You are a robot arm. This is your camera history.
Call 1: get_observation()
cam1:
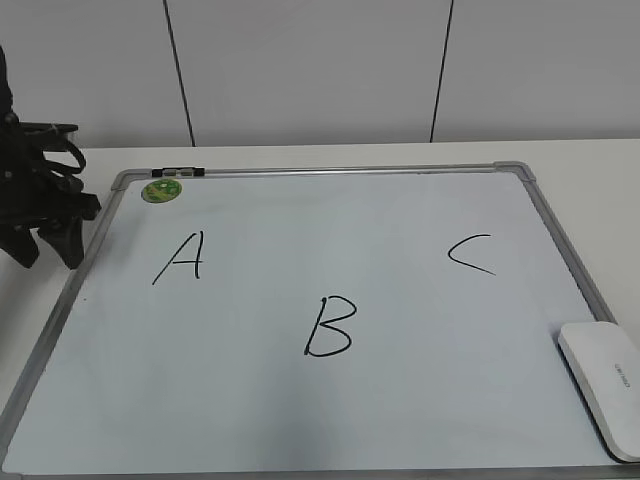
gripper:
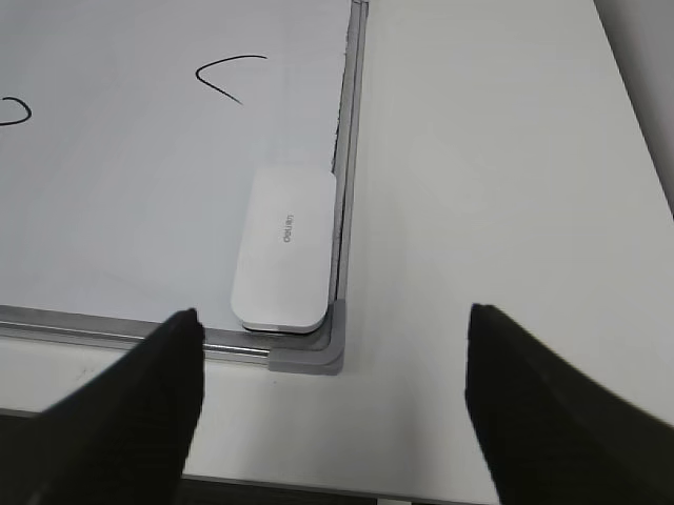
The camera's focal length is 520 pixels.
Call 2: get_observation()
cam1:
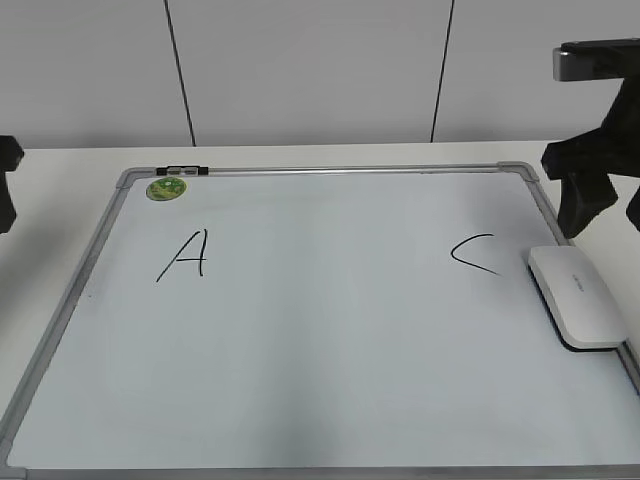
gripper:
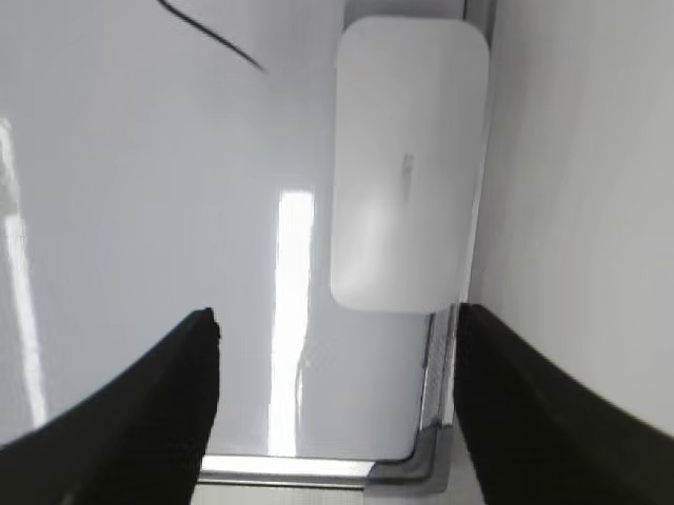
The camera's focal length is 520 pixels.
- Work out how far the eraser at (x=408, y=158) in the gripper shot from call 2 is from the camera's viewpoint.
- around 22.7 centimetres
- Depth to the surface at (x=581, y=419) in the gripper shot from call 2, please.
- around 7.5 centimetres
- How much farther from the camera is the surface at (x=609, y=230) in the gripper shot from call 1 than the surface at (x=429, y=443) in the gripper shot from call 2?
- 12.9 centimetres
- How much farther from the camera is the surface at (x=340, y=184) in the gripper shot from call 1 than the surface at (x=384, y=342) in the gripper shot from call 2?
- 13.1 centimetres
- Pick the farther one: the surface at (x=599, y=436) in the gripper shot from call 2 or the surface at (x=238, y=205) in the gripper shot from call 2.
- the surface at (x=238, y=205) in the gripper shot from call 2
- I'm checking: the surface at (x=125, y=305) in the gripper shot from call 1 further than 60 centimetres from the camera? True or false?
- false
